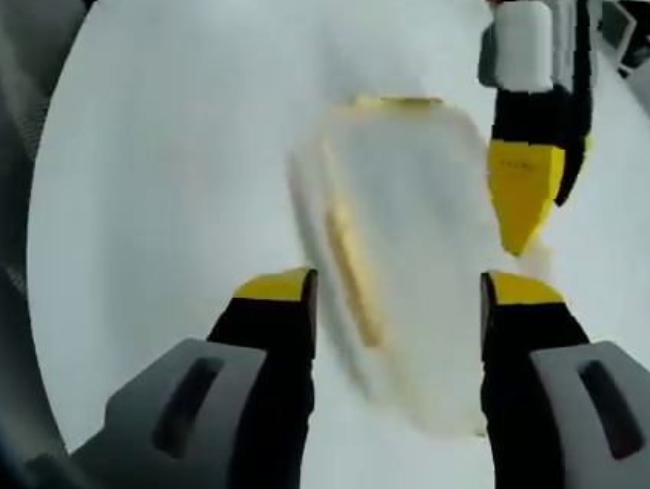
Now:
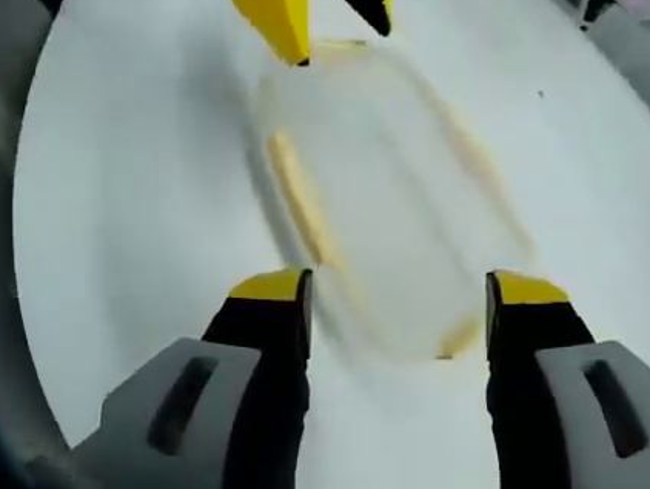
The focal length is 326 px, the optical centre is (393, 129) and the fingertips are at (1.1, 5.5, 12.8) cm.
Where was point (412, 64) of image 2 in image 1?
[471, 122]
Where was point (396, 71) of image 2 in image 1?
[455, 128]
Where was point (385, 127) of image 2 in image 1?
[442, 188]
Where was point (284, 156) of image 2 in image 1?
[336, 210]
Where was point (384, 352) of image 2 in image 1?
[417, 421]
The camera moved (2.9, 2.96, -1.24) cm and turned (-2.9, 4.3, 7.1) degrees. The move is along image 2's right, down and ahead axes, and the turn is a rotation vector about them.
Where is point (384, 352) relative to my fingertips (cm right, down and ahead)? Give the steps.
In image 1: (417, 421)
Lens distortion: too large to triangulate
Depth ~ 15.9 cm
Right of the camera ~ -0.5 cm
Down from the camera ~ 13.1 cm
Offset = (right, down, depth) - fingertips = (-0.5, 13.1, 15.9) - (1.1, 5.5, 12.8) = (-1.6, 7.6, 3.1) cm
Between the fingers? no
